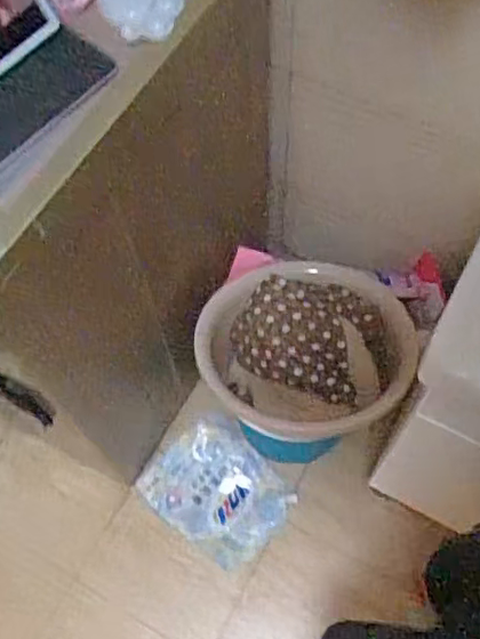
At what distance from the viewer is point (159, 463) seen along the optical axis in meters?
1.365

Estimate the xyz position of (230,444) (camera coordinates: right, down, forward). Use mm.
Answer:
(-20, 264, 1374)

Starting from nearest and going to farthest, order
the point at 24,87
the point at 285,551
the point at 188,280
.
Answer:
the point at 24,87 < the point at 188,280 < the point at 285,551

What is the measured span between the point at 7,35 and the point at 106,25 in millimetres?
134

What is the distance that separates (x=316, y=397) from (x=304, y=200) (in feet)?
1.262

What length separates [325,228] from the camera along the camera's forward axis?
1278 millimetres

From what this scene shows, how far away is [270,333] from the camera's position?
40.69 inches

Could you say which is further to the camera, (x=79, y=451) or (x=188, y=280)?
(x=79, y=451)

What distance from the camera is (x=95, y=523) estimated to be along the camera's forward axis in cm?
133.5

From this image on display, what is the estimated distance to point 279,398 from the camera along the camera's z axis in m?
1.027

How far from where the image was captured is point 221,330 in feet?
3.744

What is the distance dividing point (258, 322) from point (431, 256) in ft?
1.487

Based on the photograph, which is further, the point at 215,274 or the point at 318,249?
the point at 318,249

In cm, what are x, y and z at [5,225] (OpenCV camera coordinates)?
(-25.0, -10.0, 70.0)

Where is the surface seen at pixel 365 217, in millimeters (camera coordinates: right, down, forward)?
(242, -197, 1264)

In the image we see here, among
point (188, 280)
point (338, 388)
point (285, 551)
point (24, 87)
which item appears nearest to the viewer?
point (24, 87)

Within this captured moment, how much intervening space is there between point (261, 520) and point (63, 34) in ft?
3.153

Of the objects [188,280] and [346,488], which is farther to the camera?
[346,488]

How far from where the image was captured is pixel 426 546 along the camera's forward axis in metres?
1.270

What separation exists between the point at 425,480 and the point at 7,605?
0.873 metres

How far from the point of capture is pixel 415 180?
113.9 centimetres

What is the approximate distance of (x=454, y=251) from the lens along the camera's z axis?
1307 millimetres

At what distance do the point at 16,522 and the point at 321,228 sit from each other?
865 millimetres
